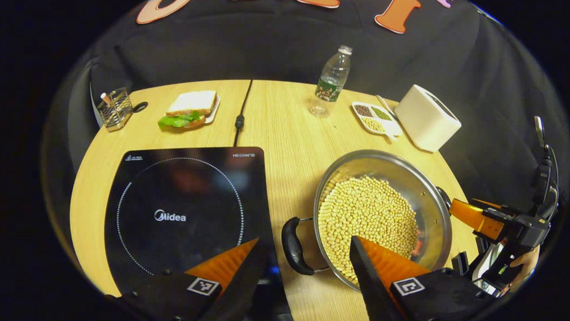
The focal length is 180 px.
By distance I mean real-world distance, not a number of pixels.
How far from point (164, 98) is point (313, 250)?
2.055 feet

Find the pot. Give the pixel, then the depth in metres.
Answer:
[381, 215], 0.259 metres

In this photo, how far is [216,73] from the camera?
496 millimetres

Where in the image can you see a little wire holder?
(113, 110)

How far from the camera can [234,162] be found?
0.894ft

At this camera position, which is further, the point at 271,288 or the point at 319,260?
the point at 319,260

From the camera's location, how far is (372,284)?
0.072 metres

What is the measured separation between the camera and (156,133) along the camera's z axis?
1.139 ft

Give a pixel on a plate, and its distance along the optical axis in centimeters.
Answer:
(213, 111), 40.7 centimeters

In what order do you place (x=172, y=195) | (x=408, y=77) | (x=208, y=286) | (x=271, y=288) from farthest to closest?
(x=408, y=77) > (x=172, y=195) > (x=271, y=288) > (x=208, y=286)

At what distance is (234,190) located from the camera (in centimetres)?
23.8

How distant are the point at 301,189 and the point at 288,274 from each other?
166 mm

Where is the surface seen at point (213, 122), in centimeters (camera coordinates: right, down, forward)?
(-17.6, -10.3, 39.7)

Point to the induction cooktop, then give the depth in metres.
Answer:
[185,215], 0.197 metres

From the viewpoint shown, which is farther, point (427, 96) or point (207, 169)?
point (427, 96)

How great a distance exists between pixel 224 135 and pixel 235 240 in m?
0.263

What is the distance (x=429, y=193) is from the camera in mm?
246

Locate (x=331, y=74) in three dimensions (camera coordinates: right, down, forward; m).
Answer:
(0.103, -0.231, 0.361)

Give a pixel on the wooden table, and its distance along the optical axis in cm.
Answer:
[295, 126], 42.7 cm

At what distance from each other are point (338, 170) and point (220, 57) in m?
0.518

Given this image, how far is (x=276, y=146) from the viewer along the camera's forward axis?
371 mm

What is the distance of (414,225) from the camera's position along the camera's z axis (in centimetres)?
24.4
